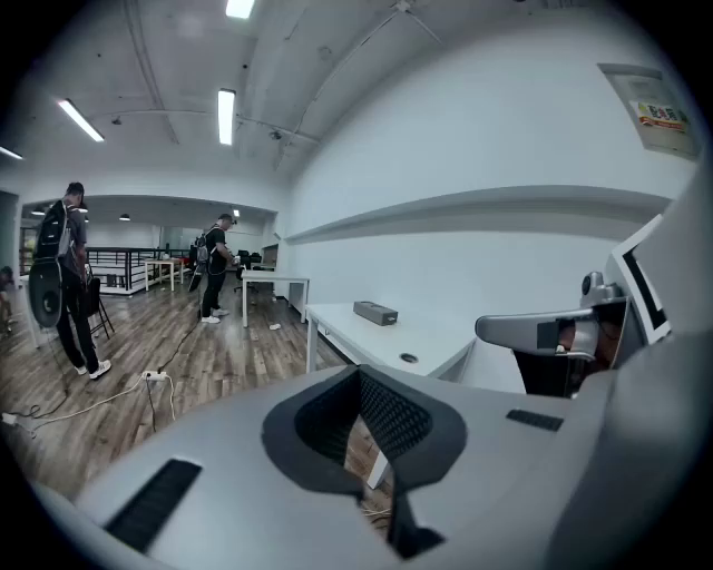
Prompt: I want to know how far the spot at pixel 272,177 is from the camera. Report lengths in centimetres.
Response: 356.5 centimetres

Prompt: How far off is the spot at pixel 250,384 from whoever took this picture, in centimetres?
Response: 119.4 centimetres

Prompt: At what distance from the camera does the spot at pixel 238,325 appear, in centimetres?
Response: 223.7 centimetres

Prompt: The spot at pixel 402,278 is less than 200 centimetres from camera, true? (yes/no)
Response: yes

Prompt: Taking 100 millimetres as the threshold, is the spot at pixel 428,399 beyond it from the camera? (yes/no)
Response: no

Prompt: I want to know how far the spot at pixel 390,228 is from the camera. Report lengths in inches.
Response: 52.5 inches

